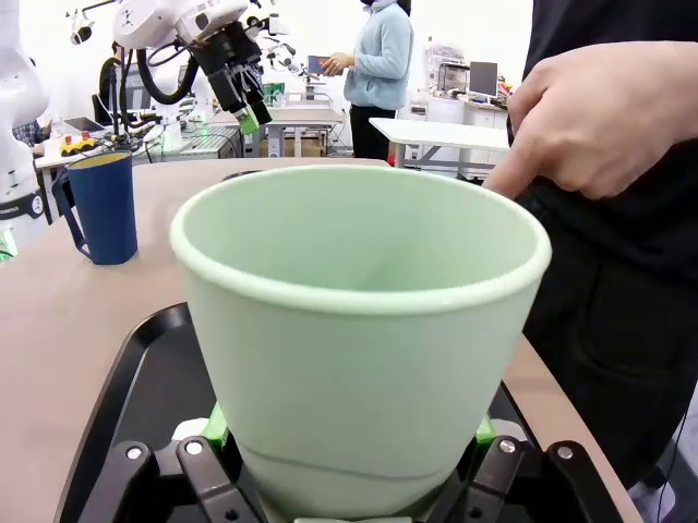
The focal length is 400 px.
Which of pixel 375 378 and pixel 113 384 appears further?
pixel 113 384

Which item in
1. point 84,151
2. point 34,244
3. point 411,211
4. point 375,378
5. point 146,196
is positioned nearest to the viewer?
point 375,378

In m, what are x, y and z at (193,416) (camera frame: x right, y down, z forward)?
(-0.099, 0.092, 0.222)

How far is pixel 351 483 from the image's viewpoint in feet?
0.251

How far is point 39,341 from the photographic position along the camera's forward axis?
26.7 centimetres

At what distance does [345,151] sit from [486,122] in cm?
167.3

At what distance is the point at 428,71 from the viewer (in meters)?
4.391

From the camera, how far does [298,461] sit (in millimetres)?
75

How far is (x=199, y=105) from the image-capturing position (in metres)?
2.219

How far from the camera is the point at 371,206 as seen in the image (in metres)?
0.117

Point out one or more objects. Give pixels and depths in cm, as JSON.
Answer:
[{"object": "blue mug", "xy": [103, 207], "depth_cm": 35.4}, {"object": "cup", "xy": [359, 327], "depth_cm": 5.3}]

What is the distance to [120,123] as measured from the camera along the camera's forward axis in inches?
78.02

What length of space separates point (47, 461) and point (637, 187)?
0.472 metres

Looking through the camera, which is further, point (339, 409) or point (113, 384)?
point (113, 384)

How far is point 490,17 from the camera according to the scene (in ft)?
13.023

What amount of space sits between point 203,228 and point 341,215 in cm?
4.5

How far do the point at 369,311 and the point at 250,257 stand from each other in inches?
2.54

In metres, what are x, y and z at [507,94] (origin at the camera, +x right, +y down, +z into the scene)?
(1.682, -1.894, 3.691)
